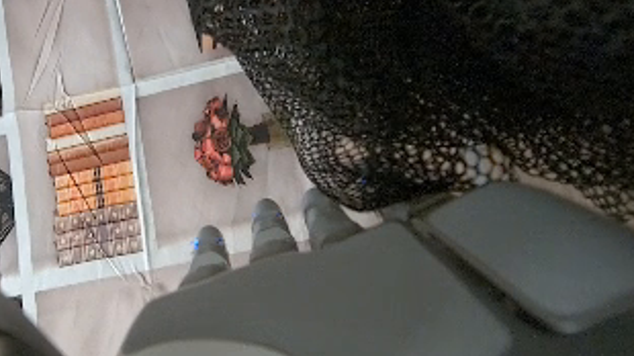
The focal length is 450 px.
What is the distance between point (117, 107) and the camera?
1.651 ft

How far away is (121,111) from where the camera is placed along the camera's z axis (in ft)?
1.65

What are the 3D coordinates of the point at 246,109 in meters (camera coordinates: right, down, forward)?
(-0.083, -0.073, 0.522)

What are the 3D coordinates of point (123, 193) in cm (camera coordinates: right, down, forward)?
(-22.6, 1.8, 50.0)

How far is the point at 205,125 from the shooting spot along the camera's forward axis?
0.52 meters

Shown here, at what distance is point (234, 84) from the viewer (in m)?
0.52

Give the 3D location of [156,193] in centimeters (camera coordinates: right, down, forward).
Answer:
(-18.7, 1.8, 50.5)

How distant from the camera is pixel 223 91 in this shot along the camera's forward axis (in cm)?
52.0

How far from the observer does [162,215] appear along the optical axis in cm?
50.4

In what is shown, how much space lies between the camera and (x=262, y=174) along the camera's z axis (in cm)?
52.1

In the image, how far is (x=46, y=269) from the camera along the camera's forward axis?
18.99 inches

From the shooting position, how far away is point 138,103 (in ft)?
1.66
